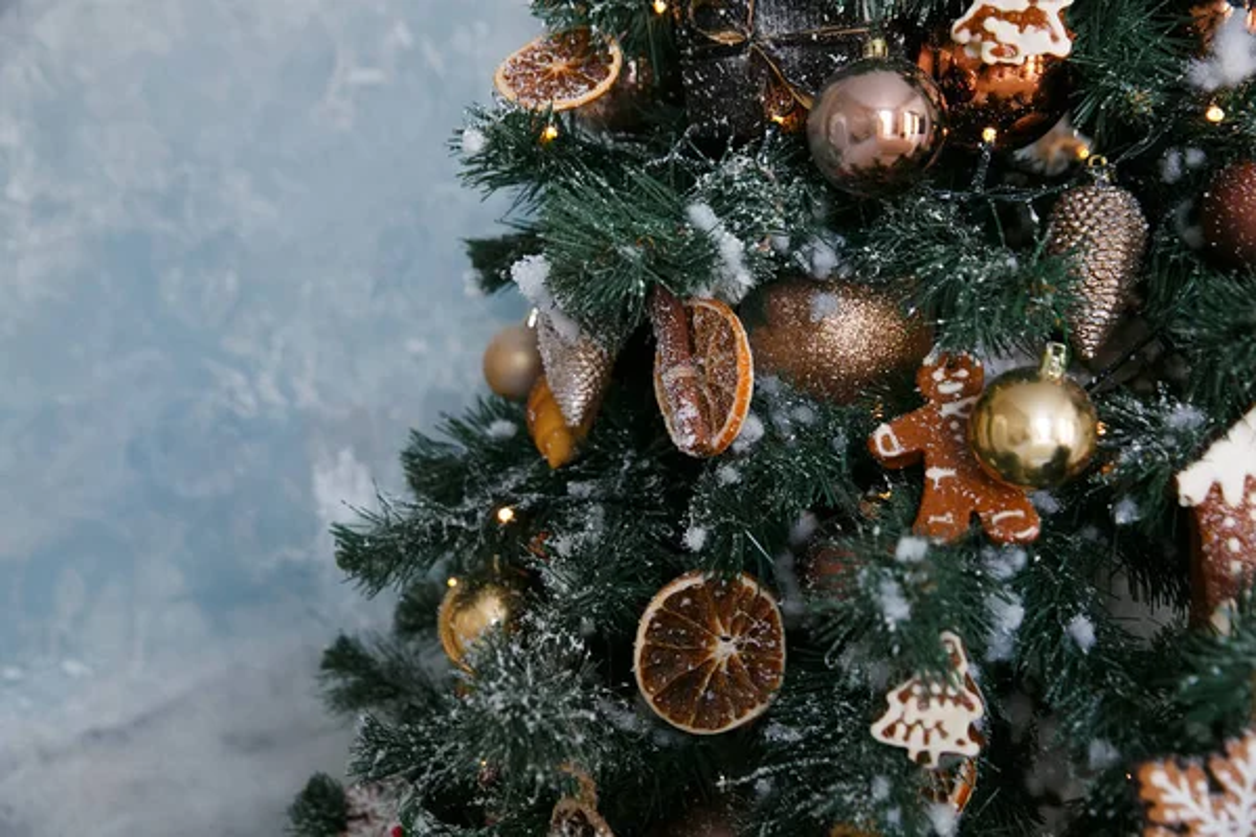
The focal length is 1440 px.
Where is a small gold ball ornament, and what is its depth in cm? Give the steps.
Position in the image: (1035, 425)
Edge pixels: (1005, 482), (1066, 350)
Apparent size = √((1066 − 1005)² + (482 − 350)²) = 145 px
Real size ≈ 6.4 cm
Distance from the camera = focal length × real size / apparent size = 1440 × 6.4 / 145 = 63.6 cm
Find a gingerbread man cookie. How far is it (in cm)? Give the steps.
Position in the image: (953, 459)
Edge pixels: (917, 373), (991, 538)
Apparent size = √((991 − 917)² + (538 − 373)²) = 181 px
Real size ≈ 8.5 cm
Distance from the camera = focal length × real size / apparent size = 1440 × 8.5 / 181 = 67.6 cm
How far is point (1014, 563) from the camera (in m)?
0.680
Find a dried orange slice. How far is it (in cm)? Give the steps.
Position in the image: (702, 373)
Edge pixels: (691, 300), (712, 455)
Apparent size = √((712 − 691)² + (455 − 300)²) = 156 px
Real size ≈ 7.7 cm
Distance from the camera = focal length × real size / apparent size = 1440 × 7.7 / 156 = 71.1 cm
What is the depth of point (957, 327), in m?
0.653
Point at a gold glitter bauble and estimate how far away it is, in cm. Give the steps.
Position in the image: (834, 337)
Edge pixels: (750, 331), (930, 344)
Apparent size = √((930 − 750)² + (344 − 331)²) = 180 px
Real size ≈ 9.2 cm
Distance from the camera = focal length × real size / apparent size = 1440 × 9.2 / 180 = 73.6 cm
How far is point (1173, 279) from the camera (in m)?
0.703
